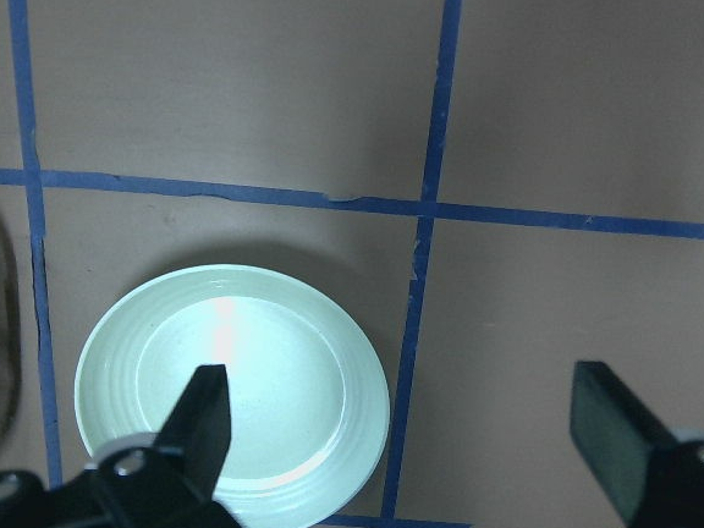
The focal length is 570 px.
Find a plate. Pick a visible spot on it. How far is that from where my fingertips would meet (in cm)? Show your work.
Where the fingertips would meet: pixel (399, 380), depth: about 15.9 cm
Plate: pixel (308, 392), depth: about 37.6 cm
Forward = object depth - fingertip depth = 37.6 - 15.9 = 21.7 cm
Right of the fingertips: about -4.4 cm
Down from the fingertips: about 6.1 cm
Straight-line distance = sqrt(forward^2 + right^2 + down^2) = sqrt(21.7^2 + (-4.4)^2 + 6.1^2) = 23.0 cm
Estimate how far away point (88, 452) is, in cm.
39.7
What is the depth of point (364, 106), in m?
0.33
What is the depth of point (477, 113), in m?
0.33
